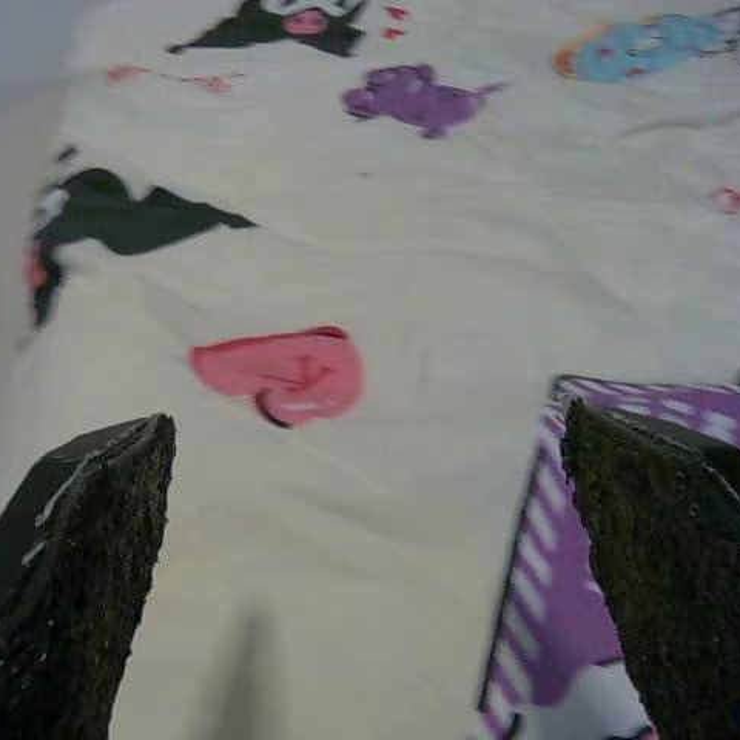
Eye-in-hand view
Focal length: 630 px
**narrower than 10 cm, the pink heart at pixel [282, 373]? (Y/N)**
Y

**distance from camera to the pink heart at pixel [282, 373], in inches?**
11 in

